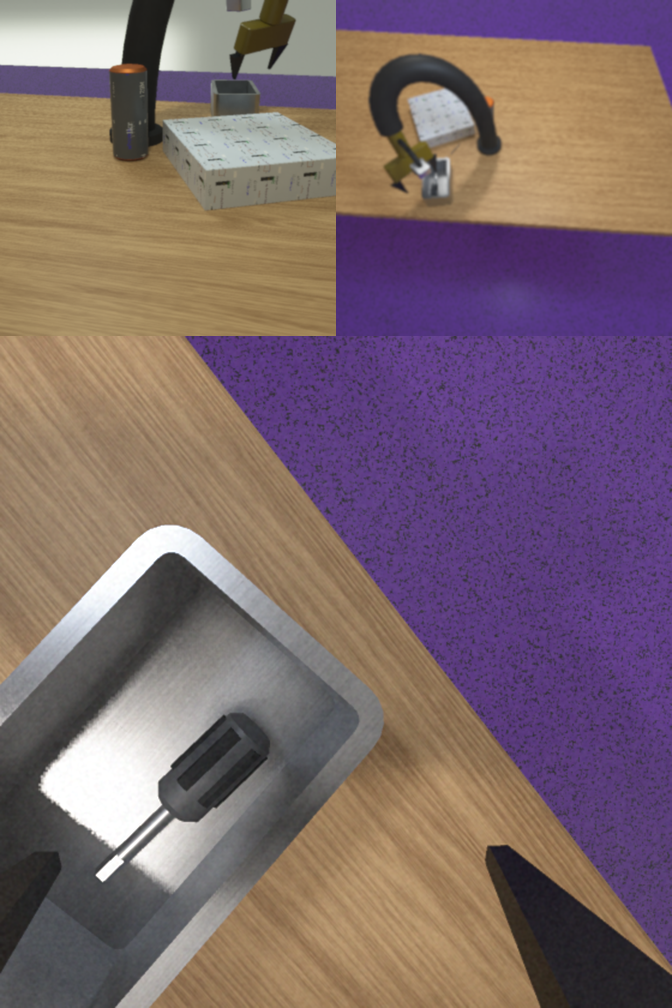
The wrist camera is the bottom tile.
Prompt: Compute the depth of the point at <278, 542> in camera coordinates. Round it. Use a full sentence.
Response: The depth of the point at <278, 542> is 19 cm.

Prompt: Which is farther out, the point at <490, 786> or the screwdriver located at <197, 783>? Use a full sentence.
Response: Comparing the point at <490, 786> with the screwdriver located at <197, 783>, the object at greater depth is the point at <490, 786>.

Prompt: delta depth the point at <543, 527> vs the bin located at <127, 734>? Round it. Use a full sentence.
Response: The front-to-back separation from the bin located at <127, 734> back to the point at <543, 527> is 72 cm.

Prompt: Looking at this photo, would you say the point at <651, 874> is nearer to the camera than the point at <307, 753>?
Response: no

